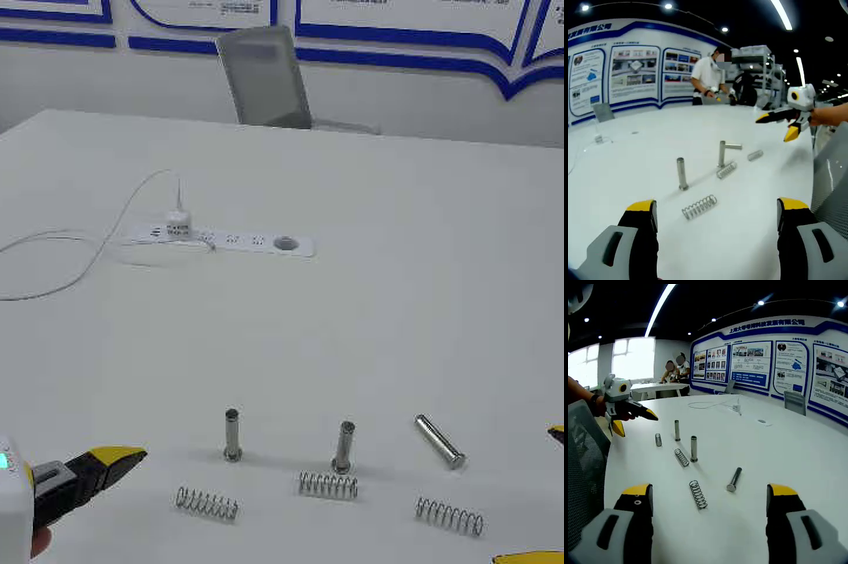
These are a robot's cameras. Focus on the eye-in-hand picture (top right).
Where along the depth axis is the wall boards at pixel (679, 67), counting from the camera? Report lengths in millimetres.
2162 millimetres.

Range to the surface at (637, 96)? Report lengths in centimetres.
179 centimetres.

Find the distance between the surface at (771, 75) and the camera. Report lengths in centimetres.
223 centimetres.

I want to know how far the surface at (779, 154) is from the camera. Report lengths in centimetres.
32 centimetres.

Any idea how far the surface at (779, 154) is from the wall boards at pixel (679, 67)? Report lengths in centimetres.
252 centimetres.

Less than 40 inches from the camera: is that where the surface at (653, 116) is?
Yes.

